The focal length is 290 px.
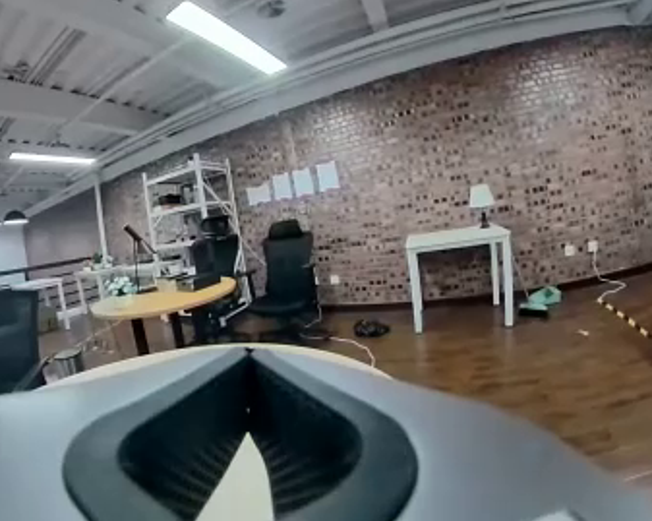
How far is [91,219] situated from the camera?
3.971 metres

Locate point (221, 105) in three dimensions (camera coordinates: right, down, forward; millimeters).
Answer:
(-1141, -1761, 2897)

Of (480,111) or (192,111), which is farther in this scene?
(192,111)

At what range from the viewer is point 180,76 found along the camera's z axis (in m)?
2.631

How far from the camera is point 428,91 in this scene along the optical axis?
2567mm

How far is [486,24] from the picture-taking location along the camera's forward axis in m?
2.082

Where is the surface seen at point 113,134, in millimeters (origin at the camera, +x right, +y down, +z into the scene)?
(-3304, -1931, 3549)

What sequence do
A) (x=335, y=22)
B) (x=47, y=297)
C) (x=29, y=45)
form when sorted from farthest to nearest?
(x=47, y=297)
(x=335, y=22)
(x=29, y=45)

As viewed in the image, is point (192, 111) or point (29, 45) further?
point (192, 111)

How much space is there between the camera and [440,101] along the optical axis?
2.558 metres

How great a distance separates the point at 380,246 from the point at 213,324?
1.849 meters

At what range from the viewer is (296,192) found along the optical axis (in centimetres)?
316.6

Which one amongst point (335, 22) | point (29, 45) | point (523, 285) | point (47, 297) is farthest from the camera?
point (47, 297)

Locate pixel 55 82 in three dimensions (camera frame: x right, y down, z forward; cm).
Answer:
(-271.4, -177.3, 183.2)

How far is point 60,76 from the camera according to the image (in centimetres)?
179.5

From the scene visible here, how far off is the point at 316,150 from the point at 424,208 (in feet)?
4.089

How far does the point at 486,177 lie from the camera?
2599 mm

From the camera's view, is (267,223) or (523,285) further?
(267,223)

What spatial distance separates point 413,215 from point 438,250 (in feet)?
1.338

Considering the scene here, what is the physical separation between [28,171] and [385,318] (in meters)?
5.823

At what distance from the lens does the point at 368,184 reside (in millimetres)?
2926

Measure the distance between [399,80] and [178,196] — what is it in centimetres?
287.0

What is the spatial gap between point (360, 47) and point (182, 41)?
157.9 centimetres
